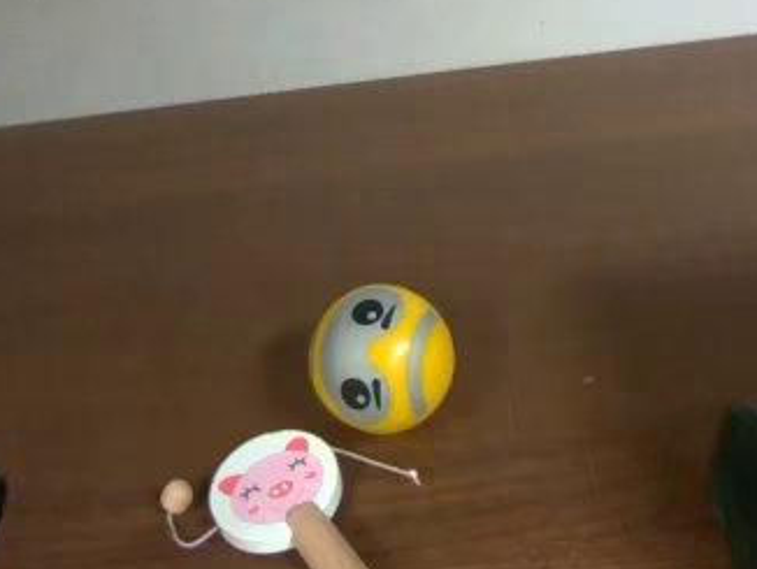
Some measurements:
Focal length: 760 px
Query: In the picture, does the path from the pig-faced rattle drum at column 279, row 488 to the yellow face ball at column 384, row 340 go down or up?
Result: Up.
Query: Imagine sliding the pig-faced rattle drum at column 279, row 488 to where the wooden handle at column 309, row 530 is: how far left/right, up/down and forward/back does it go, by the camera's axes?
Result: Right by 0.5 inches; down by 0.3 inches; back by 0.7 inches.
Query: Is the yellow face ball at column 384, row 340 too wide to fit between the fingers when they open to 1 inch?
Result: Yep.
